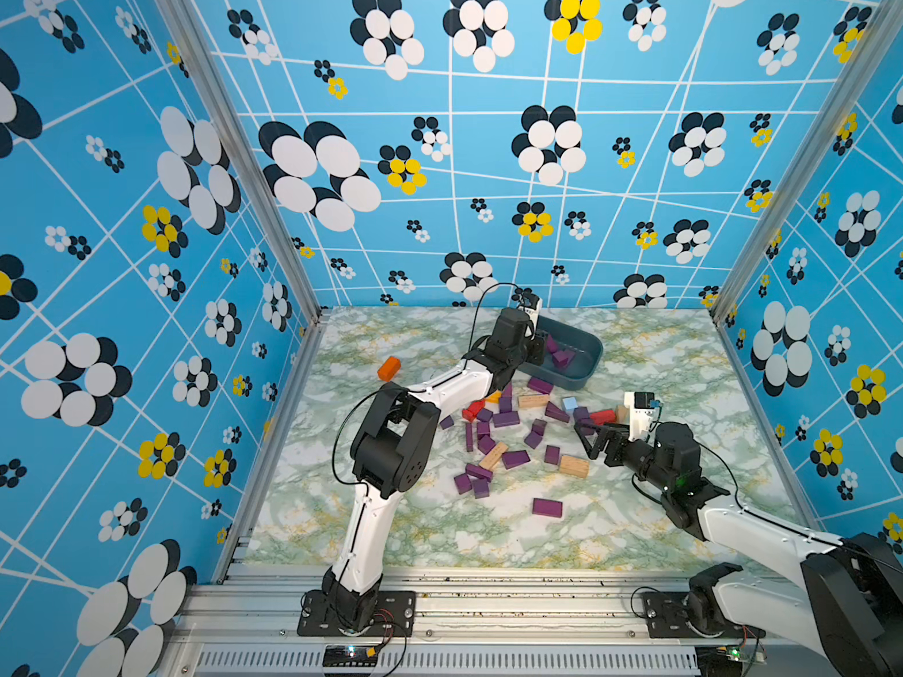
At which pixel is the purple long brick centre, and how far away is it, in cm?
(511, 459), 93.7 cm
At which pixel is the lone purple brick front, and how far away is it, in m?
(552, 508), 0.866 m
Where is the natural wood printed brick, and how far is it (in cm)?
(526, 401), 102.5 cm
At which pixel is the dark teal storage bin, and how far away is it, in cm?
(587, 347), 110.3 cm
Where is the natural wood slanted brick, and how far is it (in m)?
(488, 463), 0.926 m
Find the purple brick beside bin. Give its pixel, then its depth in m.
(536, 384), 1.060 m
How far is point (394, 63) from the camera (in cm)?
78.9
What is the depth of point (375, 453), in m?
0.572
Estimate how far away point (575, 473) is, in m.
0.911
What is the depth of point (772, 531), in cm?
52.2
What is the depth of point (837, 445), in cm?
85.1
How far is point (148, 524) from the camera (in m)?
0.685
